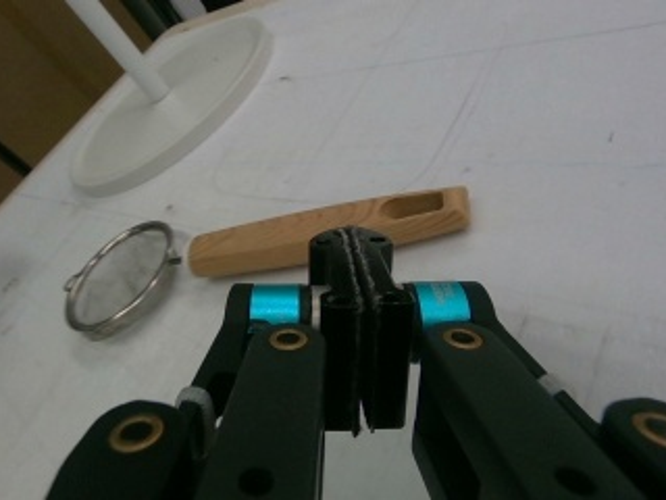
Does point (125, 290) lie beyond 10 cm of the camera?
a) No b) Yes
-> b
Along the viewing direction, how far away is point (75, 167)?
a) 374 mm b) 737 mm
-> a
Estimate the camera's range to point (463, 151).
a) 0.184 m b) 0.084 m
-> a
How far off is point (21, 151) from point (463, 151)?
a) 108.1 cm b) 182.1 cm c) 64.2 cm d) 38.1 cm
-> b
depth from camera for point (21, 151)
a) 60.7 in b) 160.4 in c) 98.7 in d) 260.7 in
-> a
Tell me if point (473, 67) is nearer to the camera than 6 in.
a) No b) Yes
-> a
